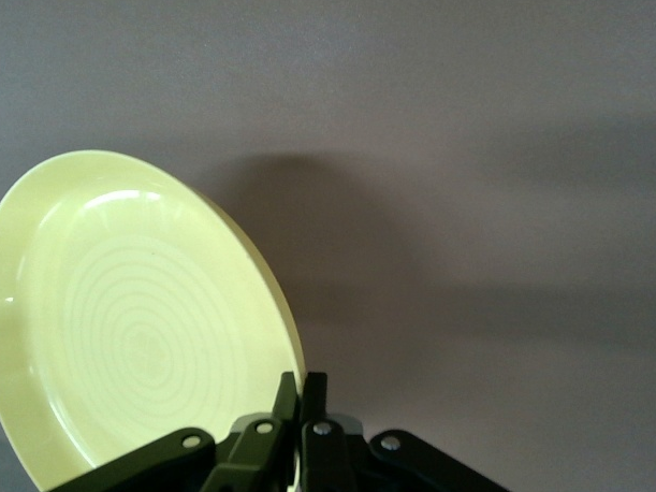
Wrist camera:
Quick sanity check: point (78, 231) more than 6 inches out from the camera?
yes
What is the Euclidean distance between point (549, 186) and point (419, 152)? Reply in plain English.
The real-world distance between point (549, 186) and point (419, 152) is approximately 6.9 centimetres.
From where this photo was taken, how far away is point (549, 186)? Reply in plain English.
Along the camera's viewing axis, point (549, 186) is 21.2 centimetres out.
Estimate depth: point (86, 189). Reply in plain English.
The z-distance from the camera to point (86, 189) is 18.6 centimetres.
